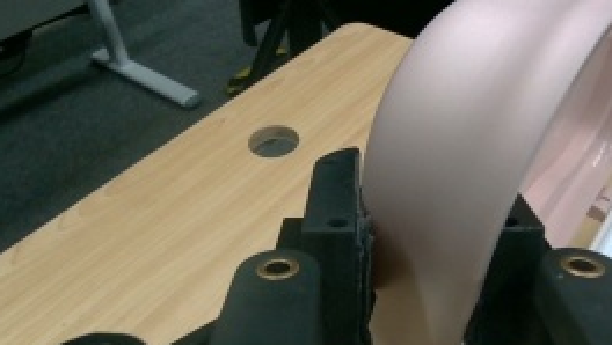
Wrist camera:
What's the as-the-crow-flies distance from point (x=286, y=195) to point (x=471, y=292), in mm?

376 millimetres

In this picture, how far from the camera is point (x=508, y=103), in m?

0.073 metres

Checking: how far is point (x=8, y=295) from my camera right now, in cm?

39.8 centimetres

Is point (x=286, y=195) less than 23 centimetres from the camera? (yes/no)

No

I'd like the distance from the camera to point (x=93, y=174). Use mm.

1516 millimetres

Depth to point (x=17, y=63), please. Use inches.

79.0 inches

